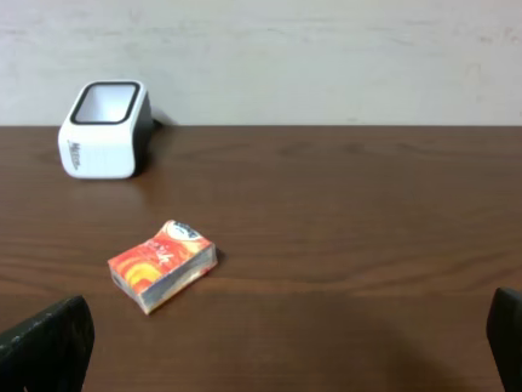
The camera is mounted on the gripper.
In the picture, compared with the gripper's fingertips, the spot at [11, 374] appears lower.
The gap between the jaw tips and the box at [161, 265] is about 22.9 centimeters.
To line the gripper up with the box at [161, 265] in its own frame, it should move 9.5 centimeters left and 11.0 centimeters down.
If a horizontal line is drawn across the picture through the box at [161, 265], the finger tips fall below it.
